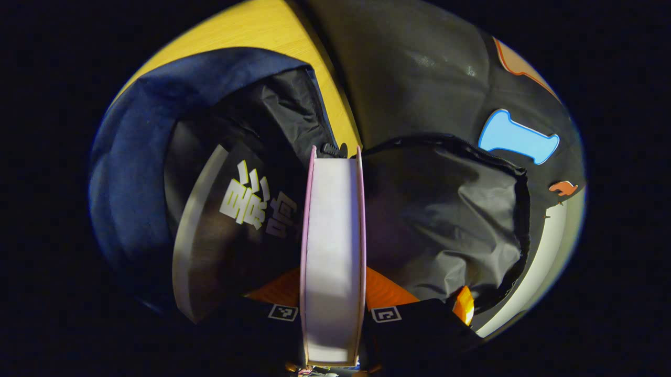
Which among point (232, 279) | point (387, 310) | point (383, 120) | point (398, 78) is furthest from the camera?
point (383, 120)

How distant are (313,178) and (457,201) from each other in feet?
0.39

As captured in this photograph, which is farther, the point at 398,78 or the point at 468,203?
the point at 398,78

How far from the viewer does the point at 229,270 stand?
98 mm

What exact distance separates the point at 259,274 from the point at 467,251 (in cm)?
18.3

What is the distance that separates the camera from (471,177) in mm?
111

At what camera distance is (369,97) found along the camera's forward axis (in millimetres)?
315

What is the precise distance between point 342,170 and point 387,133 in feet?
1.18

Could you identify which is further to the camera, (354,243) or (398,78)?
(398,78)

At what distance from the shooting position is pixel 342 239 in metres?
0.10

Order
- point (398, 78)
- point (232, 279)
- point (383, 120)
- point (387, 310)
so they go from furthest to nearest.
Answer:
point (383, 120) → point (398, 78) → point (232, 279) → point (387, 310)

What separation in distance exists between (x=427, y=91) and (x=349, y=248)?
33.7 centimetres

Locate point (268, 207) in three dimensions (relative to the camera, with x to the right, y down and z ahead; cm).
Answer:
(-6.5, 1.7, 15.3)

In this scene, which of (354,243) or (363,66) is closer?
(354,243)

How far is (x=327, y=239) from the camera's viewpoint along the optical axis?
0.336 ft

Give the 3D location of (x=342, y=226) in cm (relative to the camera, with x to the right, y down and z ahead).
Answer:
(0.5, 2.5, 10.6)

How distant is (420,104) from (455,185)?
0.27 meters

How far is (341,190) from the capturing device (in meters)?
0.12

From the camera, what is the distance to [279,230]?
168mm

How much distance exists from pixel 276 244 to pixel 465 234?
179 millimetres

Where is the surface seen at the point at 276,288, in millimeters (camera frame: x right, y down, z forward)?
(-40, 74, 90)

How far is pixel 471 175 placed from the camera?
111mm

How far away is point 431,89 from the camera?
222mm
